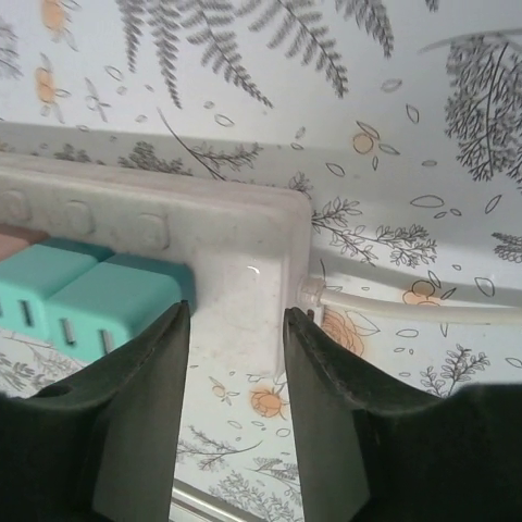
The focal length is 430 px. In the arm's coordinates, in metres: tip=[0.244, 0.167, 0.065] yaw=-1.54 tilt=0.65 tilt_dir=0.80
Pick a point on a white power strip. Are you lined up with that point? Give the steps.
White power strip: at (241, 234)
Spot straight below the gripper: (262, 288)
Offset right in the image ≈ -0.009 m
Offset up in the image ≈ 0.021 m
Image right, in the arm's axes = (cos(yaw), sin(yaw)) = (cos(-1.54), sin(-1.54)) = (0.031, -1.000)
Image up, in the arm's axes = (-sin(yaw), cos(yaw)) = (1.000, 0.031)
Move = offset right × image right + offset up × image up = -0.009 × (0.031, -1.000) + 0.021 × (1.000, 0.031) = (0.021, 0.010) m
New position = tip + move = (0.244, 0.167) + (0.021, 0.010) = (0.265, 0.177) m
Length of the move = √(0.021² + 0.010²) = 0.023 m
Lined up (within 0.02 m)? 0.023 ≥ 0.02, so no
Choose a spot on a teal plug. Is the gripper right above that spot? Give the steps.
Teal plug: at (99, 312)
Spot straight below the gripper: (262, 288)
Offset right in the image ≈ -0.041 m
Offset up in the image ≈ 0.001 m
Image right, in the arm's axes = (cos(yaw), sin(yaw)) = (cos(-1.54), sin(-1.54)) = (0.031, -1.000)
Image up, in the arm's axes = (-sin(yaw), cos(yaw)) = (1.000, 0.031)
Move = offset right × image right + offset up × image up = -0.041 × (0.031, -1.000) + 0.001 × (1.000, 0.031) = (0.000, 0.041) m
New position = tip + move = (0.244, 0.167) + (0.000, 0.041) = (0.244, 0.208) m
Length of the move = √(0.000² + 0.041²) = 0.041 m
Lined up (within 0.02 m)? 0.041 ≥ 0.02, so no
